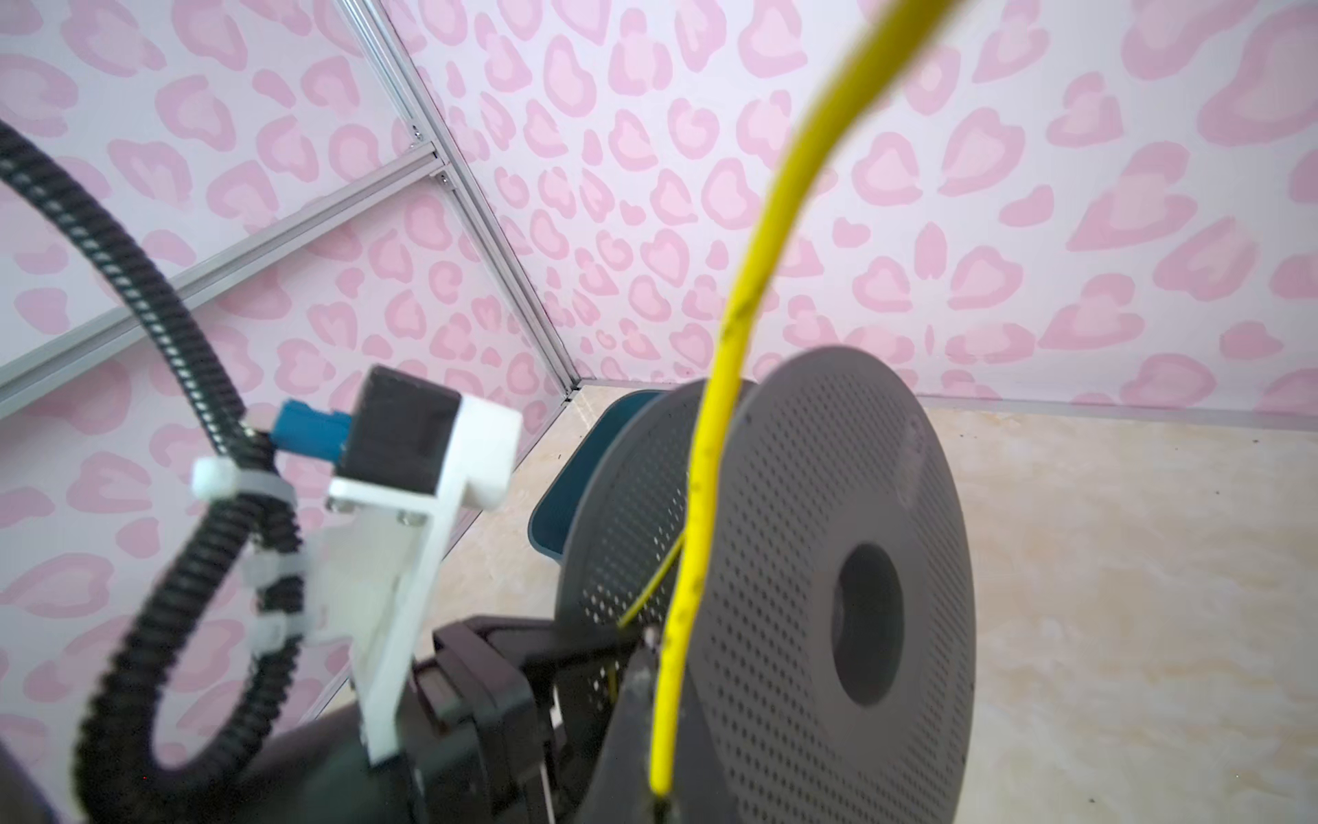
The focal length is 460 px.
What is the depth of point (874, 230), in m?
0.47
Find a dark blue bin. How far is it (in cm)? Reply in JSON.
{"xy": [556, 510], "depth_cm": 55.3}
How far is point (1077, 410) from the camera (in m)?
0.46
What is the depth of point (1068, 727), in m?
0.30
